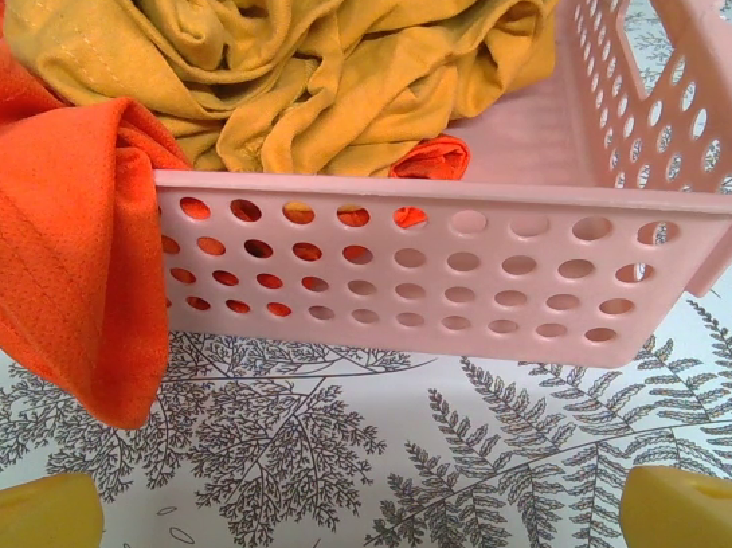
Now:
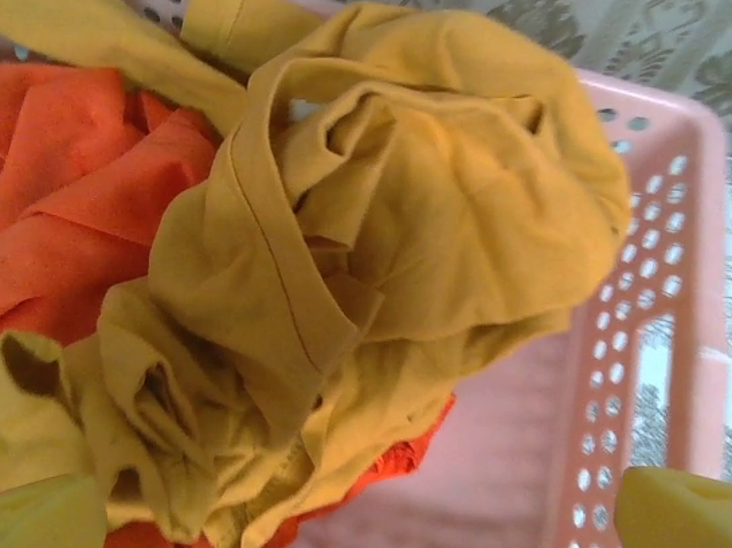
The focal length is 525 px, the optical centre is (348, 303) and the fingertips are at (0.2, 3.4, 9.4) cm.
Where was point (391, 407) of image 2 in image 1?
[391, 78]
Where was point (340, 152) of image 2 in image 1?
out of view
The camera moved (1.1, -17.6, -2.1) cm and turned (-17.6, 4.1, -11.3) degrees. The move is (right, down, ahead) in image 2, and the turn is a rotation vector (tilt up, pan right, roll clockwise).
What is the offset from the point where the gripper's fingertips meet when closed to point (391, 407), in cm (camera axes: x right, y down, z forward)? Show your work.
Same point in image 1: (391, 78)
Lens distortion: small
With the camera's turn undone = (391, 78) rotated by (17.6, -4.1, 11.3) degrees = (428, -133)
Disparity in y = -133 − 407 = -540 px
Pixels from centre = -133 − 303 = -436 px
Depth = (focal length × move down − pixels from centre × move ahead) ÷ disparity = (525 × (-17.6) − (-436) × (-2.1)) ÷ (-540) = (-9240 − 915.6) ÷ (-540) = -10155.6 ÷ (-540) = 18.8 cm
Right of the camera = (x − centre x) × depth ÷ focal length = (391 − 348) × 18.8 ÷ 525 = 1.5 cm
Down from the camera = (y − centre y) × depth ÷ focal length = (407 − 303) × 18.8 ÷ 525 = 3.7 cm
Offset = (right, down, depth) − fingertips = (1.5, 3.7, 18.8) − (0.2, 3.4, 9.4) = (1.3, 0.3, 9.4) cm
If I closed now, would that point be between the fingertips? no
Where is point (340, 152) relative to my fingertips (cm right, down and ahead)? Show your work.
Same point in image 1: out of view, so can't triangulate
Estimated depth ≈ 12.0 cm
Right of the camera = (x − centre x) × depth ÷ focal length = (340 − 348) × 12.0 ÷ 525 = -0.2 cm
Down from the camera = (y − centre y) × depth ÷ focal length = (152 − 303) × 12.0 ÷ 525 = -3.5 cm
Offset = (right, down, depth) − fingertips = (-0.2, -3.5, 12.0) − (0.2, 3.4, 9.4) = (-0.4, -6.9, 2.6) cm
If I closed now, would that point be between the fingertips? no
